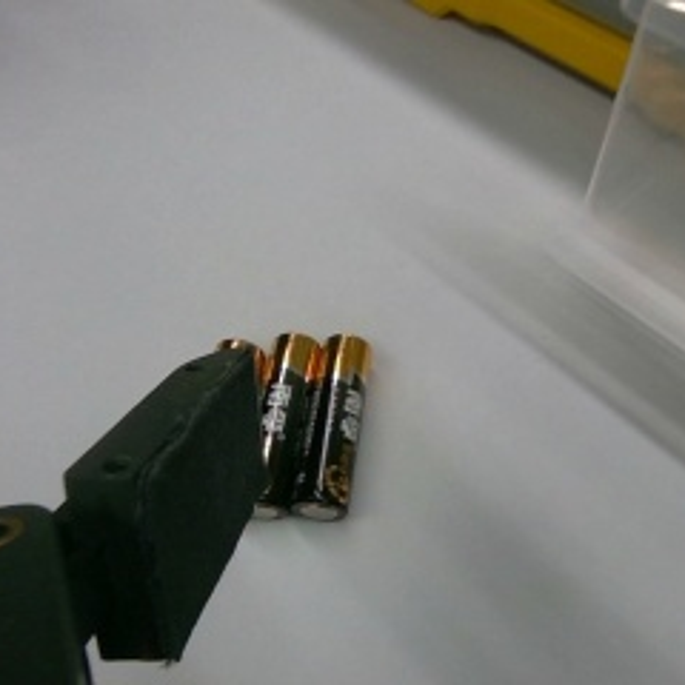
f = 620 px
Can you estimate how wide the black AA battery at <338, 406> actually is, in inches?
0.5in
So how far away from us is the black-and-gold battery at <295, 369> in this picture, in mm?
169mm
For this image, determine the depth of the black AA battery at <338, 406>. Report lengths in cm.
16.4cm
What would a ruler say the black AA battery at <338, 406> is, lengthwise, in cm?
5.1cm
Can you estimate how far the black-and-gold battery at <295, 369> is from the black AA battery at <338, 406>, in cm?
1.6cm
